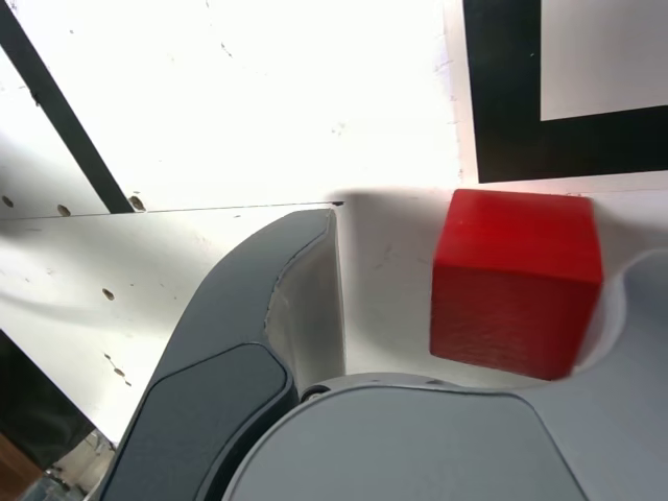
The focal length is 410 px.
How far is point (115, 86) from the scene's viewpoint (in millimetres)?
166

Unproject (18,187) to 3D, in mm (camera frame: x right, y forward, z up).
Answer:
(-186, 239, 38)

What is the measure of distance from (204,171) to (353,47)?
0.09 meters

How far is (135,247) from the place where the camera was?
23.1cm

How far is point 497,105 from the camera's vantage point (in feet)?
0.38

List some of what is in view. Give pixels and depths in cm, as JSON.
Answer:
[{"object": "straight black strip", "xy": [63, 115], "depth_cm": 18.8}, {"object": "red cube", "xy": [517, 281], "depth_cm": 10.0}]

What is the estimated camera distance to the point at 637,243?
4.91 inches

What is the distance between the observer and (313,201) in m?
0.16

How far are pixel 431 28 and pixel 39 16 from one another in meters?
0.15

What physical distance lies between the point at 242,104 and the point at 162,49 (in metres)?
0.04

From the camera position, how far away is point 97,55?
16.0 cm

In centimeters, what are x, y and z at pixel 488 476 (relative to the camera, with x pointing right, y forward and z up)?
(2.0, 5.0, -2.8)

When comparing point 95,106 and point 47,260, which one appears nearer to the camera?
point 95,106

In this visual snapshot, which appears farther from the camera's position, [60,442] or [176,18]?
[60,442]

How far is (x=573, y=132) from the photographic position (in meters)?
0.11

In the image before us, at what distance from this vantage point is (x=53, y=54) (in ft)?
0.55

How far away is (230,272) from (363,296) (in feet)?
0.32

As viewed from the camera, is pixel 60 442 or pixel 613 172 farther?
pixel 60 442
